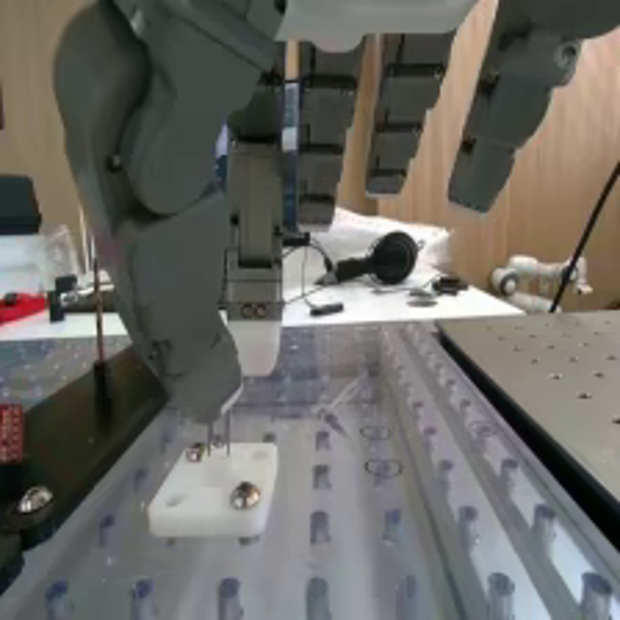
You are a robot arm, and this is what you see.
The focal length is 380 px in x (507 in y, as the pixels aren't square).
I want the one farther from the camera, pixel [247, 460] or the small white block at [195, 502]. pixel [247, 460]
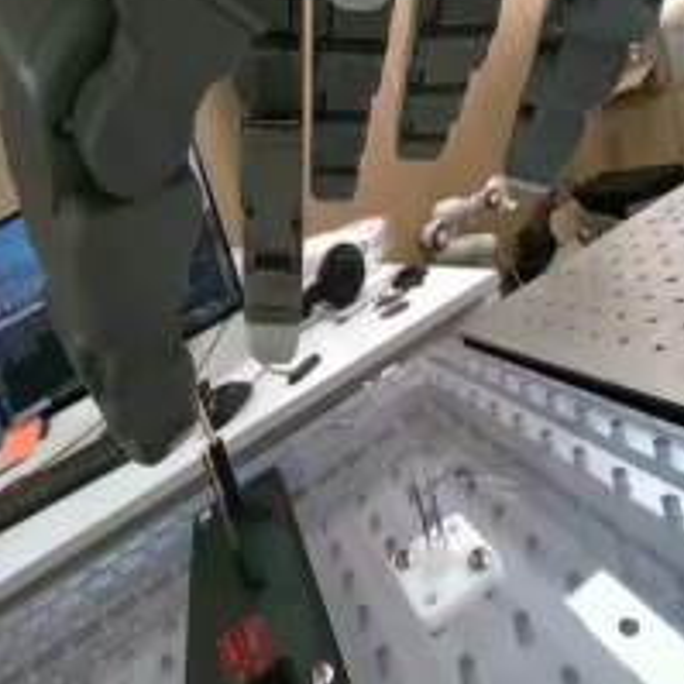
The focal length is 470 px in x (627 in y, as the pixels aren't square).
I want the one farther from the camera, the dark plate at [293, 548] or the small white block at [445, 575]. the dark plate
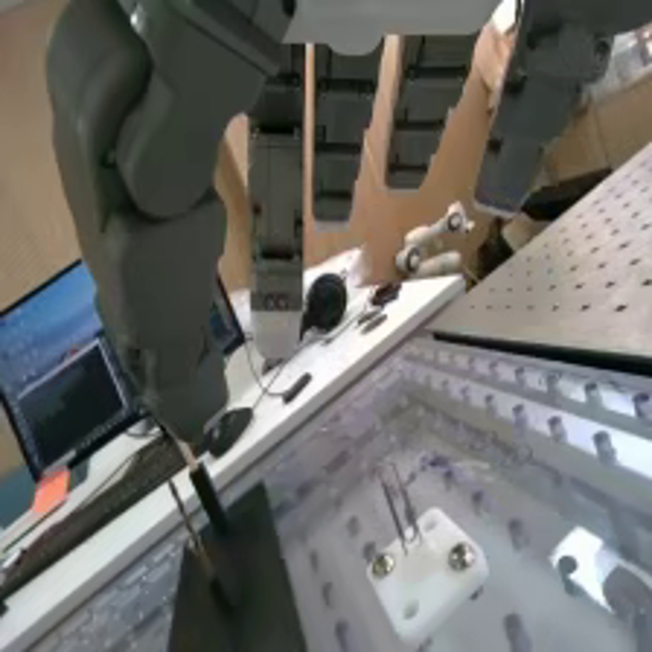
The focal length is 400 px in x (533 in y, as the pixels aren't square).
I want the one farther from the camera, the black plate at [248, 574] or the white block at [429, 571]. the black plate
